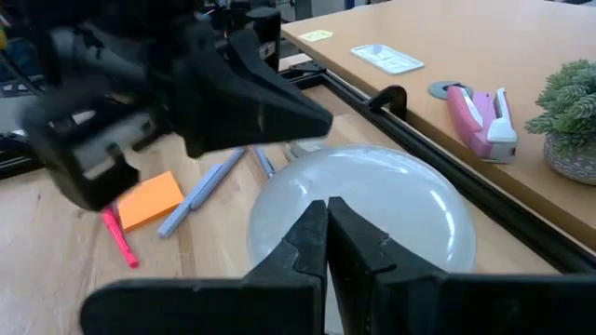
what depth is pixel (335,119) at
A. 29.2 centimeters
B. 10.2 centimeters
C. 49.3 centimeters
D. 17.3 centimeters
C. 49.3 centimeters
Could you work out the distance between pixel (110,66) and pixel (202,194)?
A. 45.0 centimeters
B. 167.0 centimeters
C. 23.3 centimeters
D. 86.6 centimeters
C. 23.3 centimeters
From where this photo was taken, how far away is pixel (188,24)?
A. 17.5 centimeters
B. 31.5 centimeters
A. 17.5 centimeters
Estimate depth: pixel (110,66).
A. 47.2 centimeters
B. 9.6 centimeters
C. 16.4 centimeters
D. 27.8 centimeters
C. 16.4 centimeters
